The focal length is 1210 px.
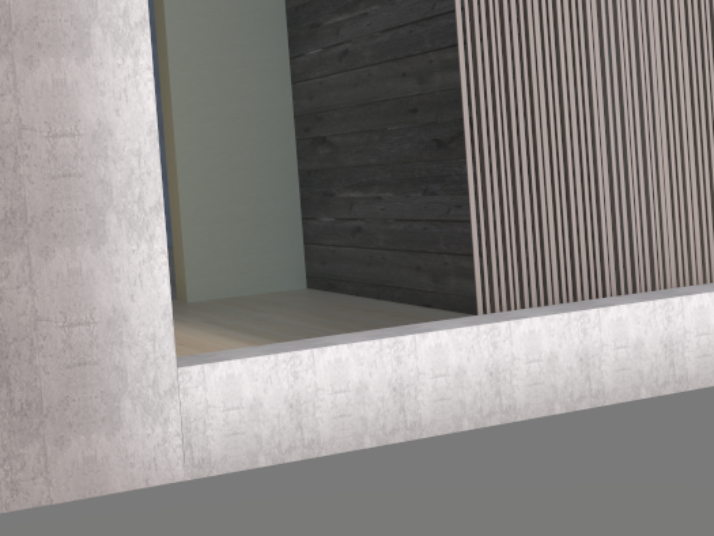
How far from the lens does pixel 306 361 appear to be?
347cm

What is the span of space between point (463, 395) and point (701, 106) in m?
1.45

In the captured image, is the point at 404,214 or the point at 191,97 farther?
the point at 191,97

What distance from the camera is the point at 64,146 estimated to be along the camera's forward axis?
3.11 m

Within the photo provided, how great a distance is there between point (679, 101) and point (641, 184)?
339 millimetres

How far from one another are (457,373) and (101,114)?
4.37 feet

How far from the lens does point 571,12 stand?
161 inches

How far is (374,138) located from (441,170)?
0.70 m

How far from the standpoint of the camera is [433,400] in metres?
3.66

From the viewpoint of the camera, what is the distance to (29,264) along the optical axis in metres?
3.08

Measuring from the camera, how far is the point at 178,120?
714 cm

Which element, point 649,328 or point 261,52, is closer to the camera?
point 649,328

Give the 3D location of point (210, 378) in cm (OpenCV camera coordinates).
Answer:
(-41, 31, 333)

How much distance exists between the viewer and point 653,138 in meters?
4.29

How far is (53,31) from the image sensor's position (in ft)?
10.1

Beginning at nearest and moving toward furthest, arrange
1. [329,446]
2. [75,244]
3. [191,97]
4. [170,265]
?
[75,244] → [329,446] → [191,97] → [170,265]

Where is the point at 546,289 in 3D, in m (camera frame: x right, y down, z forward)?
(0.63, 0.07, 4.10)

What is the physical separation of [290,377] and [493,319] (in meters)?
0.74

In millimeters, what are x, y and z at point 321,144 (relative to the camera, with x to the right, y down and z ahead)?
(-211, -732, 7159)

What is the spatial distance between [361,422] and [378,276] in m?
3.16

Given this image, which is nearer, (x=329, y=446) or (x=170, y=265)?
(x=329, y=446)

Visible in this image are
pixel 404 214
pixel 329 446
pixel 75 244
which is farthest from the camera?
pixel 404 214

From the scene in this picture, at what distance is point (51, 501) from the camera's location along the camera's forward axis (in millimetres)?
3146
